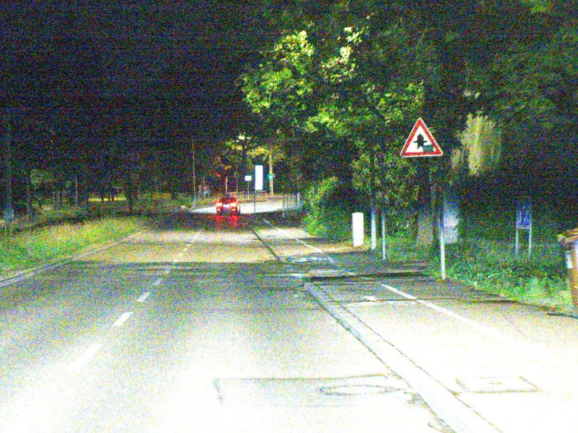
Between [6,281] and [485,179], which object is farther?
[485,179]

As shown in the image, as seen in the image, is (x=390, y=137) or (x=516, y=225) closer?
(x=516, y=225)

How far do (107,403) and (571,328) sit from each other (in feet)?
24.9

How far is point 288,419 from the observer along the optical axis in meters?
12.1

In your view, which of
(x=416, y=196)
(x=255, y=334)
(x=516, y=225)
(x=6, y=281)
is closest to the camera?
(x=255, y=334)

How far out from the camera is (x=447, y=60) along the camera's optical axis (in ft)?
85.6

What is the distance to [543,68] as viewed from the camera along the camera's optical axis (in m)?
23.6

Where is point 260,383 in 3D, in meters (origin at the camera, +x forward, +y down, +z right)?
(14.75, 1.51, -0.26)

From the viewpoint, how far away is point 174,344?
18959 mm

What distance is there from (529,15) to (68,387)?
12.6 m

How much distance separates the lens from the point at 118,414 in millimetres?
12318

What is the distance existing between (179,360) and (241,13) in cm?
2947

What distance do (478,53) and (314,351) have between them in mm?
8424

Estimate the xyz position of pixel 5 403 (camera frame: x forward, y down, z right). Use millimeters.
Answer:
(13046, 1503, -2294)

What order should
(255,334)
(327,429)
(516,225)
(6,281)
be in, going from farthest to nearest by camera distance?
(516,225) → (6,281) → (255,334) → (327,429)

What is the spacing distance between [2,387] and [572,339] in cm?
644

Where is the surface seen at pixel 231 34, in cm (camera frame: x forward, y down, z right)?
(4607, -514, -163)

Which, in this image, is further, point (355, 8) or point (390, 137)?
point (390, 137)

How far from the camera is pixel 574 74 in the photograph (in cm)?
2365

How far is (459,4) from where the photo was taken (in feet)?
94.9

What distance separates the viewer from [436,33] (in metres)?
26.3

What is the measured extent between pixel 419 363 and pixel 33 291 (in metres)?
16.9

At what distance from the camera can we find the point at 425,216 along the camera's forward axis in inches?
2175
